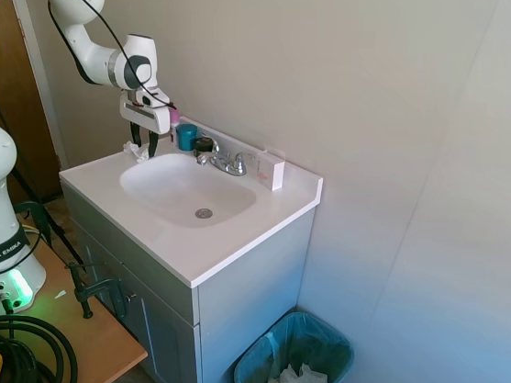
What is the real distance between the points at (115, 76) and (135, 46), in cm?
10.1
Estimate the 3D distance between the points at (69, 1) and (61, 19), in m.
0.088
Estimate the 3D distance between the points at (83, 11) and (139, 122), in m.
0.393
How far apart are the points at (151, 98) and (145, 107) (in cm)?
3.7
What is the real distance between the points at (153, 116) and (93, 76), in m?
0.186
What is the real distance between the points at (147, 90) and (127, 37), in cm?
14.1
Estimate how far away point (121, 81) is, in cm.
91.6
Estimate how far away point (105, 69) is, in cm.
91.1
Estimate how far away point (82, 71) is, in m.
0.932
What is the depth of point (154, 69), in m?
1.010
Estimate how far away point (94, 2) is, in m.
0.718
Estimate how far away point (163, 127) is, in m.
1.048
